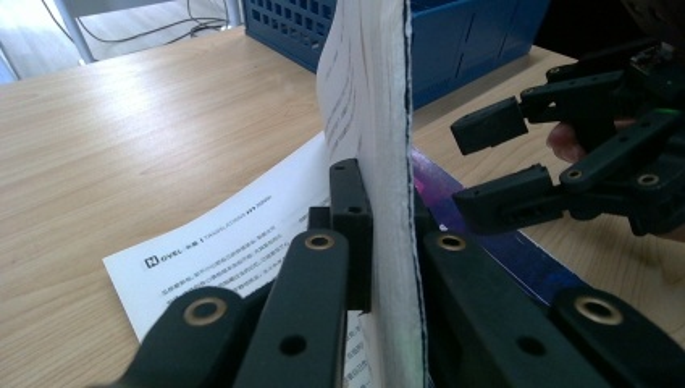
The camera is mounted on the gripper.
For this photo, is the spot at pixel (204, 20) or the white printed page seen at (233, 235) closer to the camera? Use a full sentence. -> Looking at the spot at pixel (204, 20) and the white printed page seen at (233, 235), what sits nearer the lens is the white printed page seen at (233, 235).
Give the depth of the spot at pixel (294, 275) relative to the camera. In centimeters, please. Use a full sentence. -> The camera is separated from the spot at pixel (294, 275) by 6.4 centimeters.
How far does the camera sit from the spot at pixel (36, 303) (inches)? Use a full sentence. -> The camera sees the spot at pixel (36, 303) at a depth of 7.1 inches.
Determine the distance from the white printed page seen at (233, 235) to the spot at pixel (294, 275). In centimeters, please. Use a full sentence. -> A straight line from the white printed page seen at (233, 235) to the spot at pixel (294, 275) would be 15.9 centimeters long.
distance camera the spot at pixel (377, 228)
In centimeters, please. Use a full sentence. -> The distance between the lens and the spot at pixel (377, 228) is 7.7 centimeters.
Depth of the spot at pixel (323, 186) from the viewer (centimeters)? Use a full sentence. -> The distance between the lens and the spot at pixel (323, 186) is 23.8 centimeters.
